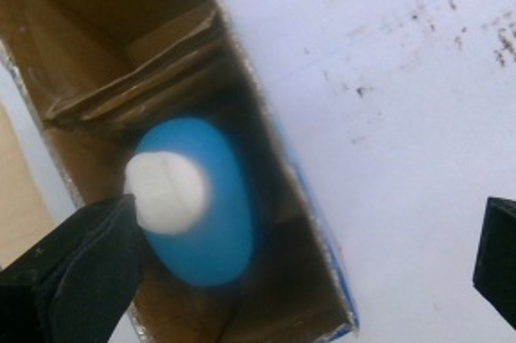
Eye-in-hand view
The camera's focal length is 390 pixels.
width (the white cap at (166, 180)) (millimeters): 29
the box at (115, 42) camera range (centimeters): 33
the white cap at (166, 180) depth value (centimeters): 15
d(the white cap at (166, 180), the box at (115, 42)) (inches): 9
